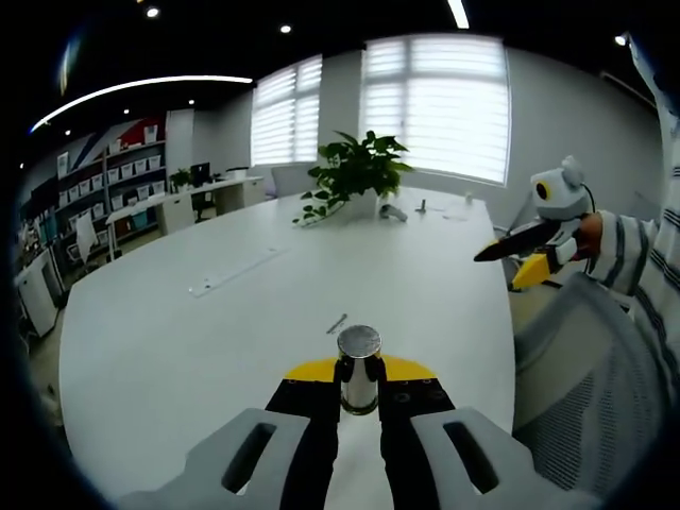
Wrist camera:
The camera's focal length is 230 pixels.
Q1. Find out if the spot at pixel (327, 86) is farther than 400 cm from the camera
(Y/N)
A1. N

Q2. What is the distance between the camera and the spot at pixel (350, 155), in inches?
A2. approx. 33.4 in

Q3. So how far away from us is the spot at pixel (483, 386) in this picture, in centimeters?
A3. approx. 23.1 cm

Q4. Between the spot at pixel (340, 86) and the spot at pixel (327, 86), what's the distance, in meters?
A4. approx. 0.220 m

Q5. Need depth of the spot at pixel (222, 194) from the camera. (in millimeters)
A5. approx. 3121 mm

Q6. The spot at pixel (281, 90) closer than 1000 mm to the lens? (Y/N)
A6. N

